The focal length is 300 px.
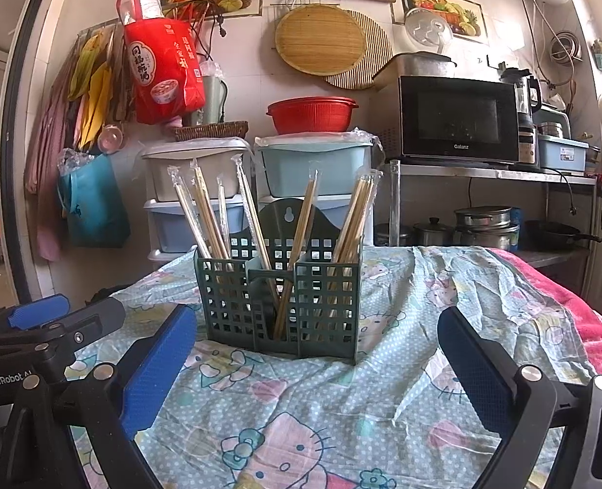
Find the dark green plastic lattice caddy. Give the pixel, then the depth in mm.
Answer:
(279, 296), 303 mm

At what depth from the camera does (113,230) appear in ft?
3.436

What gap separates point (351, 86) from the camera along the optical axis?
1082 mm

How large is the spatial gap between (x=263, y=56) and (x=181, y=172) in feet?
2.065

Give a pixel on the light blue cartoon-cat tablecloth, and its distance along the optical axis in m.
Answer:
[301, 452], 0.177 m

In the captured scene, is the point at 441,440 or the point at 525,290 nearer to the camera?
the point at 441,440

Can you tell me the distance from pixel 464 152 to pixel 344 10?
0.829 metres

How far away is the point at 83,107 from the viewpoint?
2.968ft

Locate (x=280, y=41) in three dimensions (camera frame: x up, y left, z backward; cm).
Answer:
(81.2, 9.4, -100.2)

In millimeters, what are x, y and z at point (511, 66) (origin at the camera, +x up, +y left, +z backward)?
(965, -1147, -1115)

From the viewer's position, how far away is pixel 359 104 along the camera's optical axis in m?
1.116

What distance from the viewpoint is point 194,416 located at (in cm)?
21.2

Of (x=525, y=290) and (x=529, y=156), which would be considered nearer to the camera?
(x=525, y=290)

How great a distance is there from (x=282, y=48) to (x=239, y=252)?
3.320ft

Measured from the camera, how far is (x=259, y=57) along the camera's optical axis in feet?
3.428

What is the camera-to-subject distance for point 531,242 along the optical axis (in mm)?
1103

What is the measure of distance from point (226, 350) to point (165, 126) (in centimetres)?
101.6

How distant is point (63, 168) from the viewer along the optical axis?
0.776m
